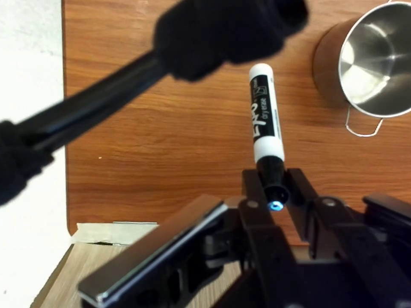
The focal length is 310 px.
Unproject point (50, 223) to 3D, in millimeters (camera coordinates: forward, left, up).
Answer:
(361, 173, -77)

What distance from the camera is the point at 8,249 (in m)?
0.37

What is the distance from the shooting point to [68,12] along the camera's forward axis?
303mm

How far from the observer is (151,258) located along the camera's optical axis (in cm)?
9.4

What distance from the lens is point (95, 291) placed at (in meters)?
0.08

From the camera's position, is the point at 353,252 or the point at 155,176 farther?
the point at 155,176

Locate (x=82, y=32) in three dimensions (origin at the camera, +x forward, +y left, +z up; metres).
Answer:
(0.308, 0.118, 0.117)

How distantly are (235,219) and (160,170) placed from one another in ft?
0.75

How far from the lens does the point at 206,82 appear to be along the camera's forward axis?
12.80 inches

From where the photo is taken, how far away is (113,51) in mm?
313

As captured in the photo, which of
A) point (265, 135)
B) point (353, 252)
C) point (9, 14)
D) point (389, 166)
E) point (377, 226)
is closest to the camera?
point (353, 252)

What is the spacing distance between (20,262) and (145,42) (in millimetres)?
288

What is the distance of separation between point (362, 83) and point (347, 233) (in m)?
0.28

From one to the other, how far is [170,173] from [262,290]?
0.27 metres

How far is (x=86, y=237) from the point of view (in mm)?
353

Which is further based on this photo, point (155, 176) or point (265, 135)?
point (155, 176)

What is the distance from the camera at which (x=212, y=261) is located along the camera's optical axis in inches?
4.63
